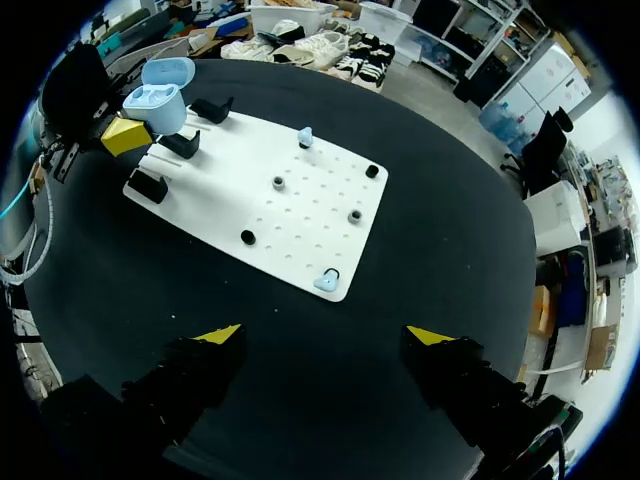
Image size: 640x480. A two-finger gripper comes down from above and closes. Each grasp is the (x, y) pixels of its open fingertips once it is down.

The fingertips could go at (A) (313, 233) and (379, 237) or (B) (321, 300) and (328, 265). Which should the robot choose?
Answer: B

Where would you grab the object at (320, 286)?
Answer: [[313, 264], [331, 304]]

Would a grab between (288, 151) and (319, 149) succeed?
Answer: Yes

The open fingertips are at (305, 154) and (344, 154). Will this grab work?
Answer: No

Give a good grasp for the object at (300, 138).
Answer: [[287, 151], [319, 146]]

